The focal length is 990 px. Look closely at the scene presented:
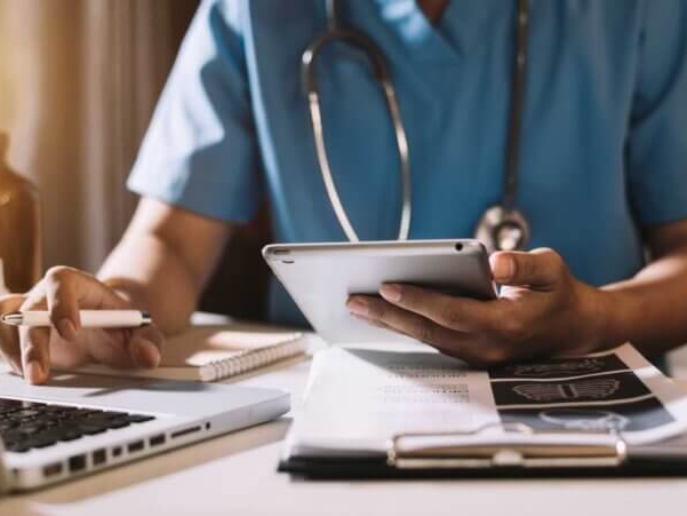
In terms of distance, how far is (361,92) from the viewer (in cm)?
114

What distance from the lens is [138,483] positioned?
504mm

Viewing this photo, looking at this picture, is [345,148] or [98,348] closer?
[98,348]

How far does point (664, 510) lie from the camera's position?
440 millimetres

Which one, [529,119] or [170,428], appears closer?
[170,428]

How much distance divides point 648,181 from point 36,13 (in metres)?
0.87

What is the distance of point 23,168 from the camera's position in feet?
4.58

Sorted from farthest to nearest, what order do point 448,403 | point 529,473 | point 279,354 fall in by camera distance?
point 279,354 → point 448,403 → point 529,473

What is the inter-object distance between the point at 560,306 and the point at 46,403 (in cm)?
37

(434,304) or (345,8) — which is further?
(345,8)

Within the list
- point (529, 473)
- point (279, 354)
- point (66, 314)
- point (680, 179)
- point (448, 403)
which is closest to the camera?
point (529, 473)

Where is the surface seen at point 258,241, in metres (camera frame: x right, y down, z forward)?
(-0.16, -0.03, 1.86)

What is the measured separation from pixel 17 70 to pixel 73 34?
0.13 meters

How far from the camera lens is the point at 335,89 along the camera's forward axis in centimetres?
115

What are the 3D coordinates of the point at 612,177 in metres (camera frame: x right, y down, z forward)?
(0.30, -0.09, 1.10)

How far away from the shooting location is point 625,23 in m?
1.11

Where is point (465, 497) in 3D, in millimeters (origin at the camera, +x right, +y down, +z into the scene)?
(58, 113, 466)

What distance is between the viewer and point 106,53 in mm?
1491

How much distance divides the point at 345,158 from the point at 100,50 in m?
0.53

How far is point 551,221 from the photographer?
1.12 metres

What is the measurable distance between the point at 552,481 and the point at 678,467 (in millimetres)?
63

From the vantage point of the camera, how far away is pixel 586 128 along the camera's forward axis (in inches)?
44.1

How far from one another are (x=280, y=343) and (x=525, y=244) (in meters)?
0.34
